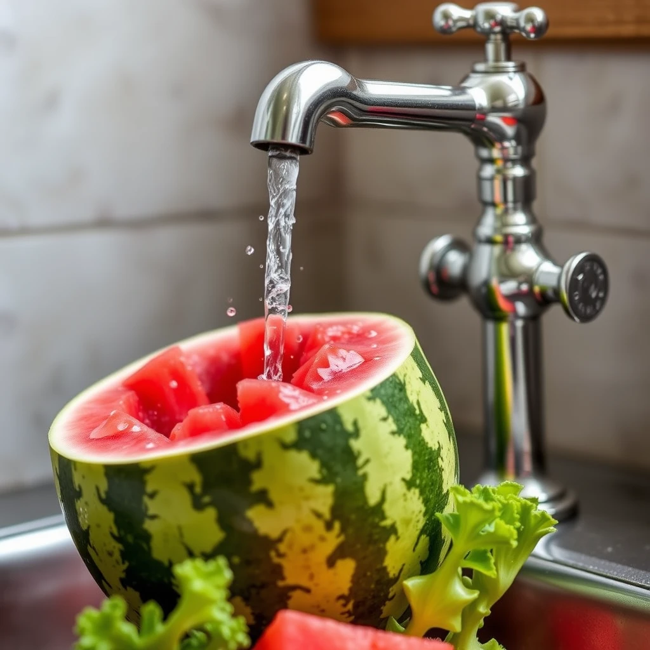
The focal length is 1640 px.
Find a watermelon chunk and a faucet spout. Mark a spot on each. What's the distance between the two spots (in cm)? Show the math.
Watermelon chunk: at (167, 389), depth ≈ 95.0 cm
Faucet spout: at (351, 106), depth ≈ 94.6 cm
Difference across the image ≈ 19.5 cm
Depth difference = 95.0 - 94.6 = 0.4 cm
Distance = sqrt(difference across the image^2 + depth difference^2) = sqrt(19.5^2 + 0.4^2) = 19.5 cm
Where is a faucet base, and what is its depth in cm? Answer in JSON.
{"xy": [543, 492], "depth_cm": 110.9}
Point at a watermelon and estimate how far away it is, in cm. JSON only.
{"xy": [264, 470], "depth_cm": 82.4}
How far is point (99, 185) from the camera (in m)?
1.25
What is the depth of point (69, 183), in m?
1.24
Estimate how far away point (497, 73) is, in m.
1.04
